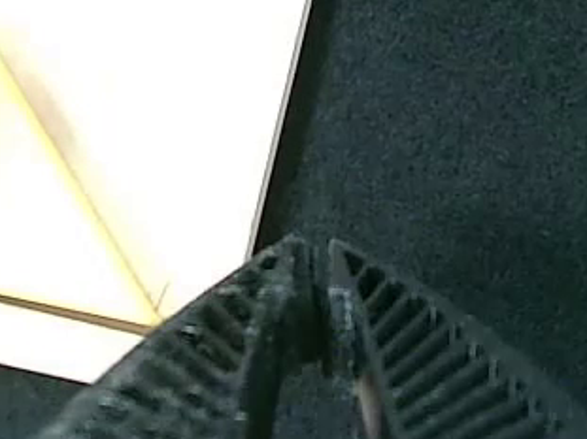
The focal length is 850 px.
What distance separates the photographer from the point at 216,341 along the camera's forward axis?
11.2 centimetres

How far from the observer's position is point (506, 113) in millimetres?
169

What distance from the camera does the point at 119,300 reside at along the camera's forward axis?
0.540 feet

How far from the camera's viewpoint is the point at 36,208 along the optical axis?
168 mm

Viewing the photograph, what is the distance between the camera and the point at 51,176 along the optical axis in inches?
6.64

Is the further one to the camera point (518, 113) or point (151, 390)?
point (518, 113)

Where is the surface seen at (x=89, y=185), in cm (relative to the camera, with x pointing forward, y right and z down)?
(16.8, -3.9, -0.7)

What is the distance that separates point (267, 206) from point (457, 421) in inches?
3.13

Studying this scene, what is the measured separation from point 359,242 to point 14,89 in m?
0.073

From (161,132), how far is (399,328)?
0.074 metres

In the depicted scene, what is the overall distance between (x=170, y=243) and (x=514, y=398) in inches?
3.32

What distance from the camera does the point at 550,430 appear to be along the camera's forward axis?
94mm

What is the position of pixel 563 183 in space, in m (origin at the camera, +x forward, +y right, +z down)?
(0.167, 0.054, -0.007)

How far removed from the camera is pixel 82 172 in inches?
6.65

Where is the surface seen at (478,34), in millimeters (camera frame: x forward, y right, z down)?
(171, 38, -38)

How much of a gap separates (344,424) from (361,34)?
0.076 metres

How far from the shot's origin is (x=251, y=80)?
16.9 centimetres

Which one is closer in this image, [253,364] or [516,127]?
[253,364]

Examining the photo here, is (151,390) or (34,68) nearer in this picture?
(151,390)

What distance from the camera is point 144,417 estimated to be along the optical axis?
100 millimetres

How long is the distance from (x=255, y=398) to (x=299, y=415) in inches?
2.28
